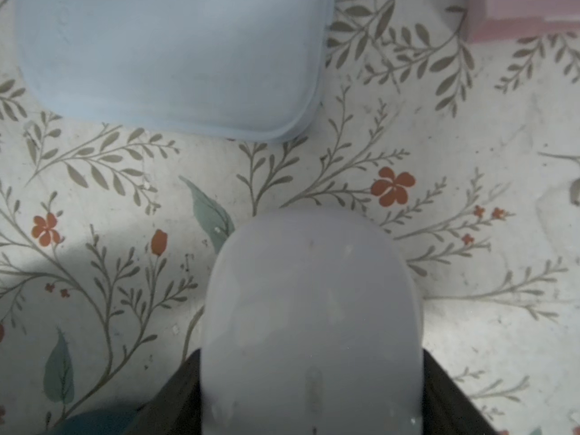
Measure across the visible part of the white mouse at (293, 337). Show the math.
Actual size ≈ 5.5 cm
Opposite edges: (202, 337), (421, 337)
Size in the image = 421 − 202 = 219 px
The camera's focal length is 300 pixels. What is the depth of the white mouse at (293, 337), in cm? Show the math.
Distance from the camera = focal length × actual size ÷ size in the image = 300 × 5.5 ÷ 219 = 7.5 cm
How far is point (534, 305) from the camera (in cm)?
11.2
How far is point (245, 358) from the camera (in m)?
0.071
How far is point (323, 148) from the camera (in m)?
0.111
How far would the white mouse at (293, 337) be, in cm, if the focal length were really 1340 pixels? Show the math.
Distance from the camera = focal length × actual size ÷ size in the image = 1340 × 5.5 ÷ 219 = 33.7 cm
